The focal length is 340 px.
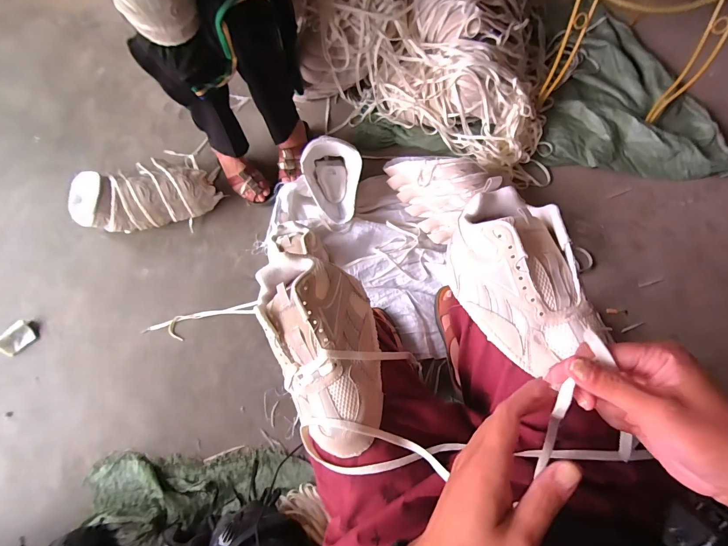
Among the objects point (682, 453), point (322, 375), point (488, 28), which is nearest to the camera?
point (682, 453)

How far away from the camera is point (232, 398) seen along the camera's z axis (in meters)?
0.83

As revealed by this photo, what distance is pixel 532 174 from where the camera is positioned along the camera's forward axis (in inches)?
39.02

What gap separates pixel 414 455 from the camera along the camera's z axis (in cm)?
36.9

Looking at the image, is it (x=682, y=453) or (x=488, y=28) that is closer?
(x=682, y=453)

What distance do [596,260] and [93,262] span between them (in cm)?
137.5

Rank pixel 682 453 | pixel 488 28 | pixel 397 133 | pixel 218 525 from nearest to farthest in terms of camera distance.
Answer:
pixel 682 453 → pixel 218 525 → pixel 488 28 → pixel 397 133

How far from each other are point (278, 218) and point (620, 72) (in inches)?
45.03

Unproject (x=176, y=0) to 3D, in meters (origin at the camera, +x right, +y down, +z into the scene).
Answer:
(-0.306, -0.446, 0.574)

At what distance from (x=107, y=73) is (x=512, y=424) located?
1536 millimetres

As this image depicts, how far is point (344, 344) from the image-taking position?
0.39 metres

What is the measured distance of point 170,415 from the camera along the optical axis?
2.674ft

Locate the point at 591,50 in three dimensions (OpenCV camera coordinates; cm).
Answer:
(72.3, -70.4, 108.7)

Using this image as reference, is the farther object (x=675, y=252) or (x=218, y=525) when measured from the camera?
(x=675, y=252)

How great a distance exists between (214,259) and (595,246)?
104.3cm

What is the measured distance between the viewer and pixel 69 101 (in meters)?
1.14

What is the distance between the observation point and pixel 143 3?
0.55m

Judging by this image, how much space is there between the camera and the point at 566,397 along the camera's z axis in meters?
0.25

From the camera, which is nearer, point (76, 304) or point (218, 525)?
point (218, 525)

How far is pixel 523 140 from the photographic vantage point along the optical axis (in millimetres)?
988

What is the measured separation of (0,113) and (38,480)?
114.5cm

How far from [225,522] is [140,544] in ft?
0.66

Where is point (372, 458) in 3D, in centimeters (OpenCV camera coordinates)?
(0.9, 20.1, 36.3)
